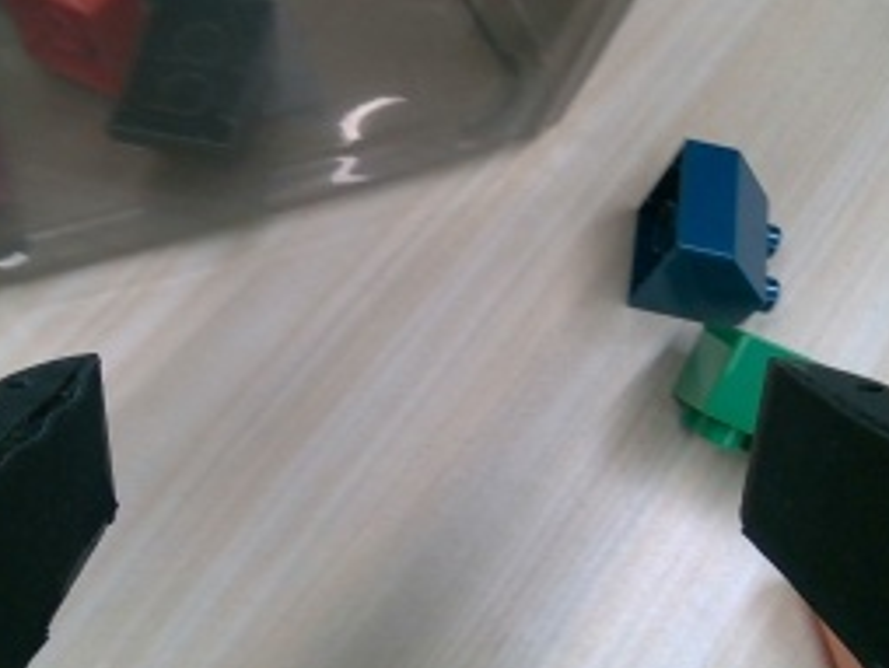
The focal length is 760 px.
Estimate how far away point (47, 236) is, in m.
0.181
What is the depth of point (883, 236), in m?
0.213
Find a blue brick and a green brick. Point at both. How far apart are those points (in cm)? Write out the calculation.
Blue brick: at (701, 232), depth ≈ 17.5 cm
Green brick: at (726, 386), depth ≈ 16.2 cm
Gap across the image ≈ 3.5 cm
Depth gap = 17.5 − 16.2 = 1.3 cm
Total distance = √(gap across the image² + depth gap²) = √(3.5² + 1.3²) = 3.7 cm
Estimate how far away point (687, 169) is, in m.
0.182
